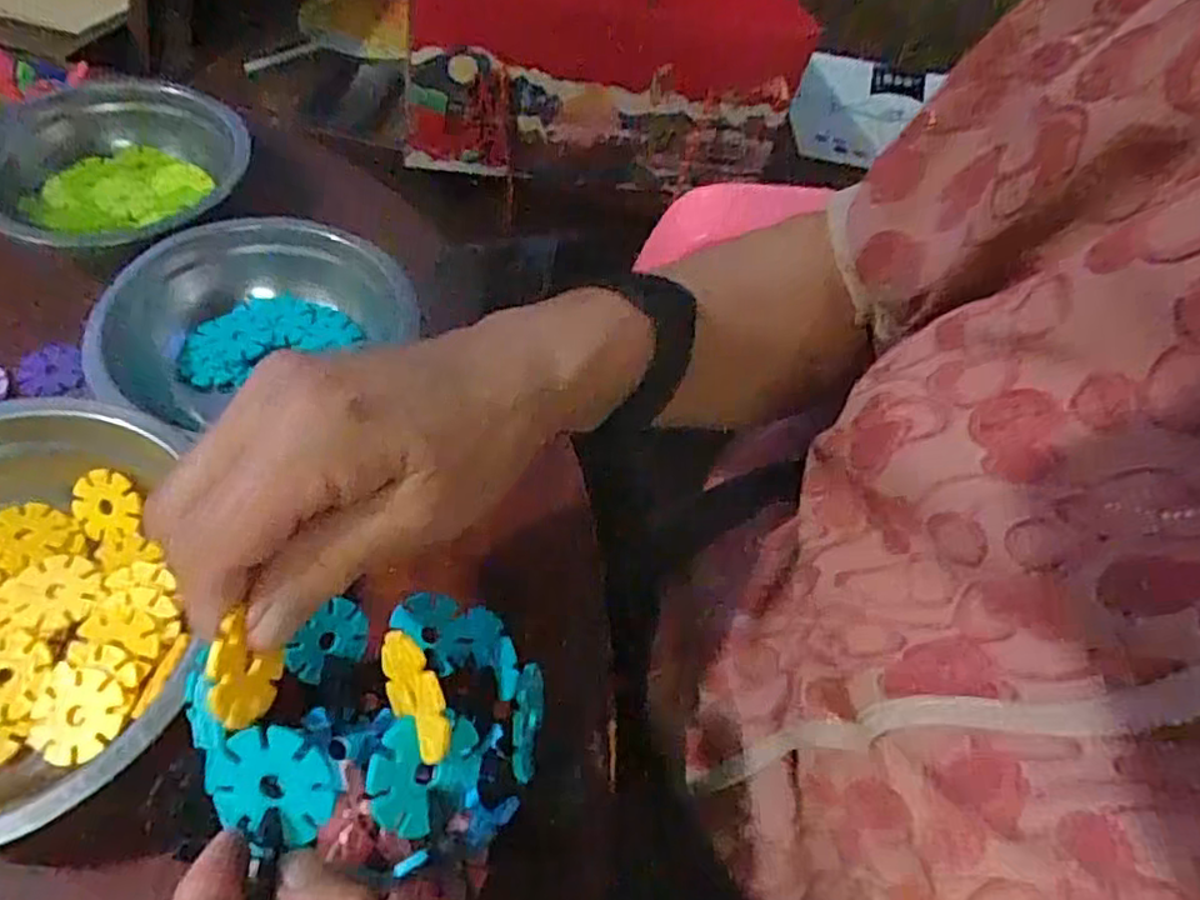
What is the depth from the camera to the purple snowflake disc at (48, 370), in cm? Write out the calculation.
Opposite edges: (13, 373), (83, 373)
Physical size parallel to the image plane ≈ 3.5 cm
Size in pixels = 83 - 13 = 70 px
Focal length ≈ 780 px
Distance from the camera = focal length · physical size / size in pixels = 780 · 3.5 / 70 = 39.0 cm
